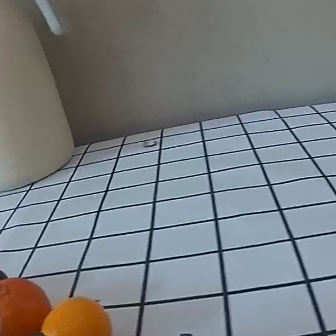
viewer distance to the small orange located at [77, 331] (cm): 17.3
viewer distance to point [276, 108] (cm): 51.0
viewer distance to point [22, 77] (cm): 40.5
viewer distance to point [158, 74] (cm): 50.0
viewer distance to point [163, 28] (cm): 47.9
